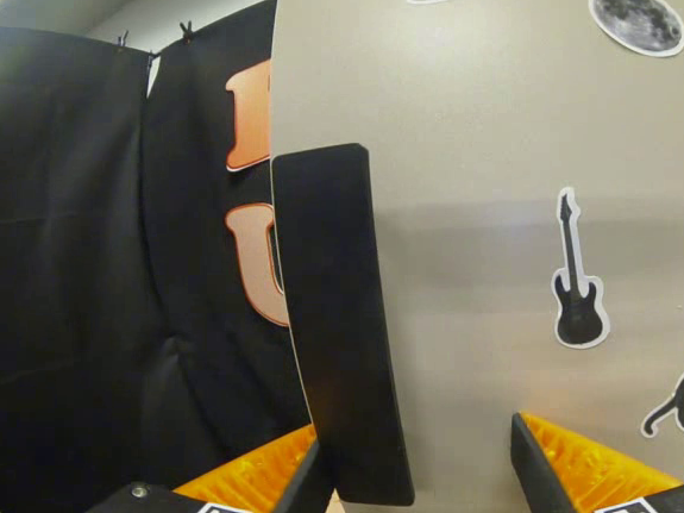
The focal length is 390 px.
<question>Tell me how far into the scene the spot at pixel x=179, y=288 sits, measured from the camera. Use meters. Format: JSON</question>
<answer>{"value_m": 0.959}</answer>
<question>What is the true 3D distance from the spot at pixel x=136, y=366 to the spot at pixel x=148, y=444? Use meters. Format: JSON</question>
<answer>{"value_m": 0.238}</answer>
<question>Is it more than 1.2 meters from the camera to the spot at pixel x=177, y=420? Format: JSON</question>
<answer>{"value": false}</answer>
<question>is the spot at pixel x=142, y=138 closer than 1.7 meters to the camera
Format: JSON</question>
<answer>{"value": true}</answer>
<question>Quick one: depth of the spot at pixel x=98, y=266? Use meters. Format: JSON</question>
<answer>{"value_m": 0.849}</answer>
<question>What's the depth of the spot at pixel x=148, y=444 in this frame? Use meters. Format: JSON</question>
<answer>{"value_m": 0.812}</answer>
